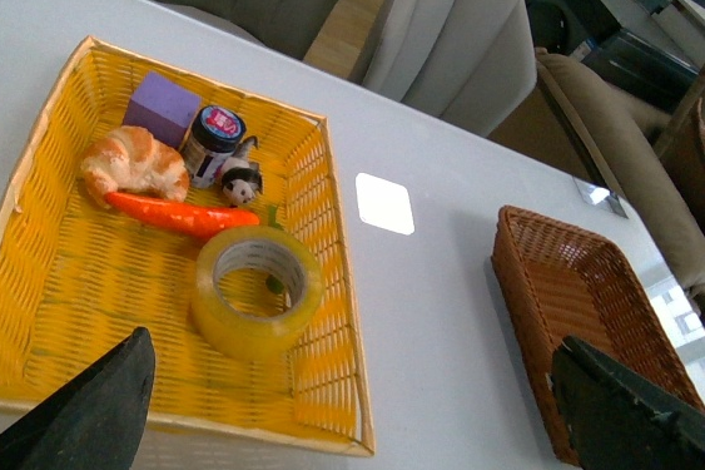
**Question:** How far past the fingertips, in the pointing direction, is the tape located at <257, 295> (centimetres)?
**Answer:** 30.9 centimetres

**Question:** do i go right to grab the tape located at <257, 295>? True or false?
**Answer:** False

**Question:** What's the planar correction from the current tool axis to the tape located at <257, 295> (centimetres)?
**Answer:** 5.2 centimetres left and 20.9 centimetres down

